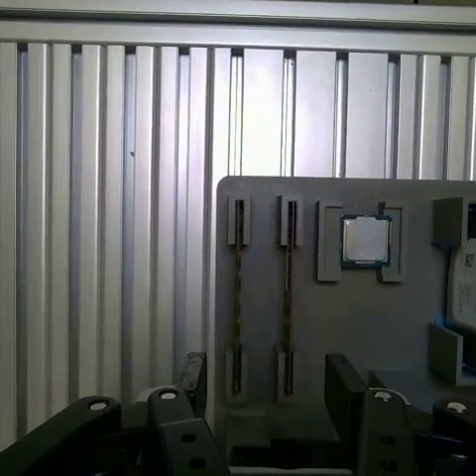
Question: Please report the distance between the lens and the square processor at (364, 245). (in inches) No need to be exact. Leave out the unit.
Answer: 11

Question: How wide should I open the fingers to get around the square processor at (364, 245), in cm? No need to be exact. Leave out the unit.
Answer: 3

